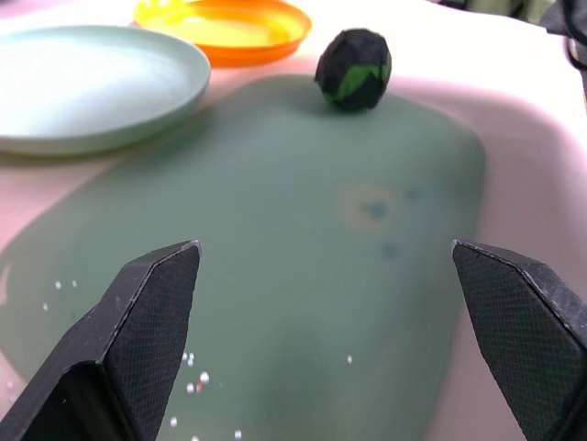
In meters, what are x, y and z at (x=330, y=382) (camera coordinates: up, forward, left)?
(-0.062, 0.138, -0.014)

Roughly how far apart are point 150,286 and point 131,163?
6.99 inches

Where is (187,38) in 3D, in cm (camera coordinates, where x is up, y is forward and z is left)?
(19.6, 38.4, 11.2)

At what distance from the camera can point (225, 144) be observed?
0.818ft

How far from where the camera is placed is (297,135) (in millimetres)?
265

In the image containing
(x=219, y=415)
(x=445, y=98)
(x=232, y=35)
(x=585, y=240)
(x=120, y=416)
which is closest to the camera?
(x=120, y=416)

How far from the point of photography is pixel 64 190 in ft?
0.675

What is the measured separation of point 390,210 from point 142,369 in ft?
0.568

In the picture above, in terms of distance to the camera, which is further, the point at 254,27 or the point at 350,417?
the point at 254,27

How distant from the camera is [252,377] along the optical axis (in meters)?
0.137

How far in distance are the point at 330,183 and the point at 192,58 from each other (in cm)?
18.0

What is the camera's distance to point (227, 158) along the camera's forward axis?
23.8 centimetres

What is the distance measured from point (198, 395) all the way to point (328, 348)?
53 millimetres

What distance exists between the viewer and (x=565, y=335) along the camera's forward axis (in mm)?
61

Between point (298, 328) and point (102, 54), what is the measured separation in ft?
1.027

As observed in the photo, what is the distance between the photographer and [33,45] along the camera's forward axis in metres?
0.304

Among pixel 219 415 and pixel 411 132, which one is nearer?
pixel 219 415

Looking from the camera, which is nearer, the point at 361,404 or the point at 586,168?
the point at 361,404

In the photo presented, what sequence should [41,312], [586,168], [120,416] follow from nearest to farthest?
1. [120,416]
2. [41,312]
3. [586,168]

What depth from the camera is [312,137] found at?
26.4cm

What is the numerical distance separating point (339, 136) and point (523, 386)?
0.218m

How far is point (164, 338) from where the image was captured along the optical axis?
76 mm

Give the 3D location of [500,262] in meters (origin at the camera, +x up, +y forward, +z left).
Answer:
(-0.009, 0.081, -0.047)
